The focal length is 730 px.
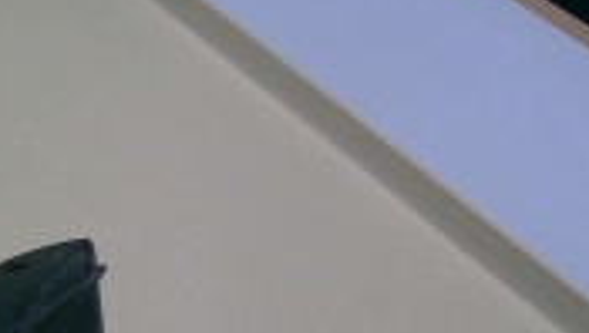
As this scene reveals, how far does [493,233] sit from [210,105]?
10.9 centimetres

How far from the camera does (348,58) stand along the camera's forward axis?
0.331 metres

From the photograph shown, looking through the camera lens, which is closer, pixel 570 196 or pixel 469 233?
pixel 469 233

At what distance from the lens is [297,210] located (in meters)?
0.235

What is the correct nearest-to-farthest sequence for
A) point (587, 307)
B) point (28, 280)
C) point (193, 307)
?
point (28, 280) < point (193, 307) < point (587, 307)

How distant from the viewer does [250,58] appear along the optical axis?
0.288 meters

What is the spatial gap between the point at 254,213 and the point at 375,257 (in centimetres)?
4.0

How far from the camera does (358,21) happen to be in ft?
1.200

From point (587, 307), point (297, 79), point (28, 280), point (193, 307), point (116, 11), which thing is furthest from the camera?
point (116, 11)

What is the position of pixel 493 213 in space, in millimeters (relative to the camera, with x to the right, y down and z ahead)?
(75, 18, 269)

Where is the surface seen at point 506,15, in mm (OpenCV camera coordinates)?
(125, -89, 430)

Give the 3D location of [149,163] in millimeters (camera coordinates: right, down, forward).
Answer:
(-45, -1, 234)

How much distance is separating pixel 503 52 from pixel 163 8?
0.597 feet

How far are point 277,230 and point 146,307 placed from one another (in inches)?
2.03

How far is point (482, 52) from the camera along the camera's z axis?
0.381 metres

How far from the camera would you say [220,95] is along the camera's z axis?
0.273 m

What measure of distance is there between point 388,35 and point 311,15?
0.039 m

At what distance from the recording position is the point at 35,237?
198 millimetres

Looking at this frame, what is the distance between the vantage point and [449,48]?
0.371 m

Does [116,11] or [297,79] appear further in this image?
[116,11]

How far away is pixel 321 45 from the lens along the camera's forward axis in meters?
0.335

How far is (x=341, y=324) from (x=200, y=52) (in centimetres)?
13.6

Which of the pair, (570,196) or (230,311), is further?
(570,196)
